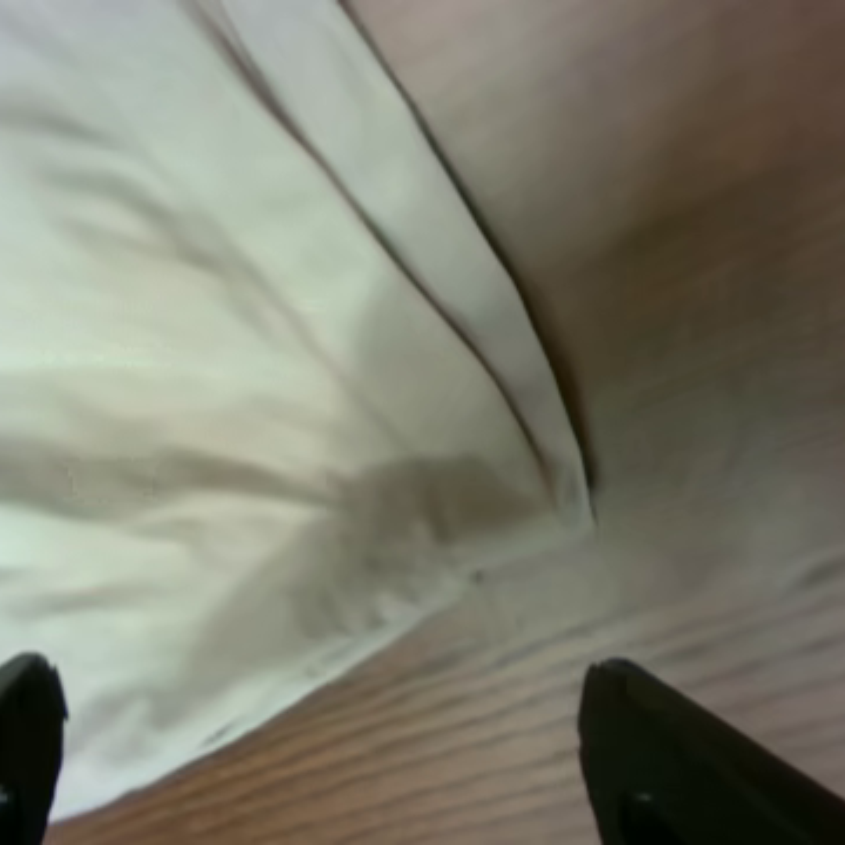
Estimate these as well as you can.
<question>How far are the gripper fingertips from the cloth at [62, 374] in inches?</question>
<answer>Approx. 5.9 inches</answer>
